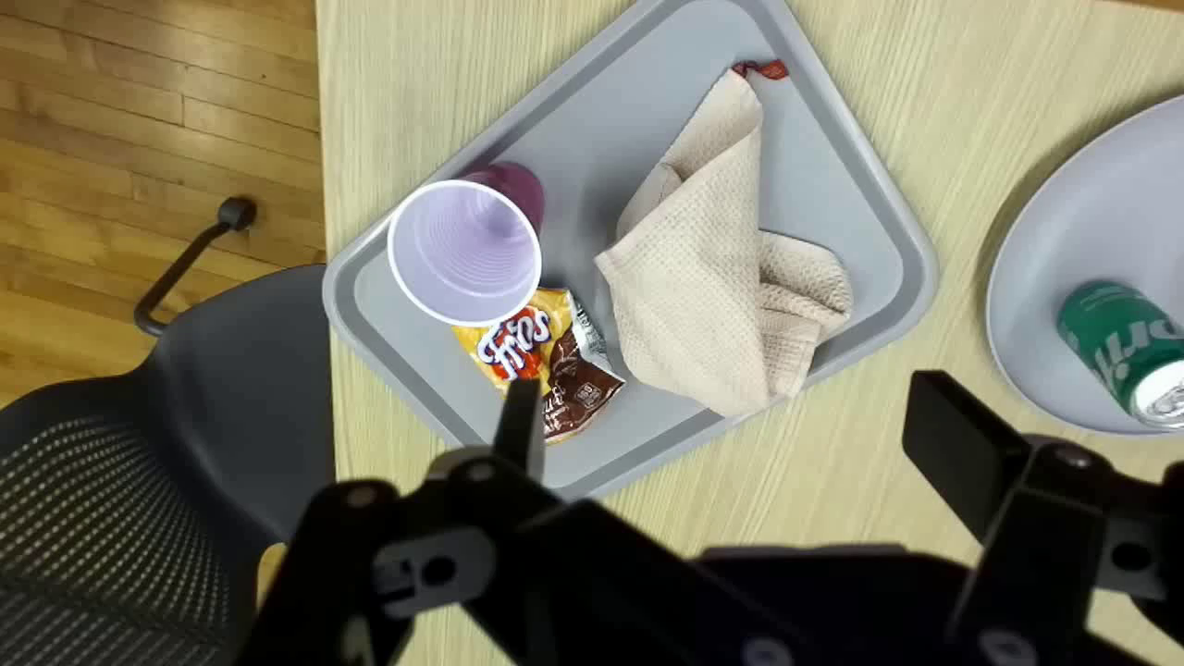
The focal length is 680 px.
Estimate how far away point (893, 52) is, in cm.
43.8
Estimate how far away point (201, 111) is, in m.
1.251
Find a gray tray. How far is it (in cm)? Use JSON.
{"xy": [589, 130], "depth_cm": 47.7}
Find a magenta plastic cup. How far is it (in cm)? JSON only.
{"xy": [466, 223], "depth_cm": 50.1}
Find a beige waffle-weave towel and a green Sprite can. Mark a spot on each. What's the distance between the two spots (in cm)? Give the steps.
Beige waffle-weave towel: at (729, 292), depth ≈ 43.8 cm
Green Sprite can: at (1116, 326), depth ≈ 44.2 cm
Difference across the image ≈ 25.5 cm
Depth difference = 44.2 − 43.8 = 0.4 cm
Distance = √(difference across the image² + depth difference²) = √(25.5² + 0.4²) = 25.5 cm
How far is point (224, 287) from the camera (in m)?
1.414
